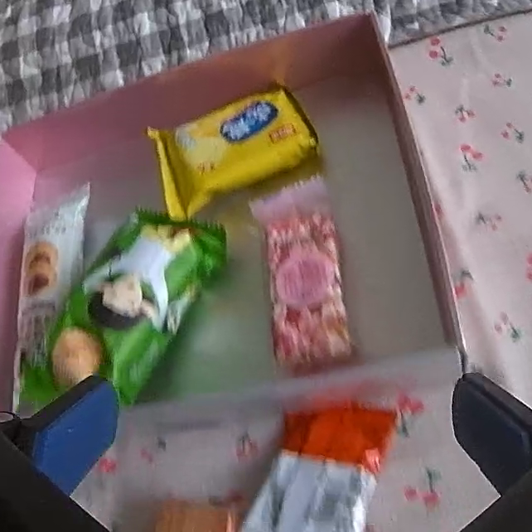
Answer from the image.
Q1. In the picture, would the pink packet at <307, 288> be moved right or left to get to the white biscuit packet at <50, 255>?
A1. left

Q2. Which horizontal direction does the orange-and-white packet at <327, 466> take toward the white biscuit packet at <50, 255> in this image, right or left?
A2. left

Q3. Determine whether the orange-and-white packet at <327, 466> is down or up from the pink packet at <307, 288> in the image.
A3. down

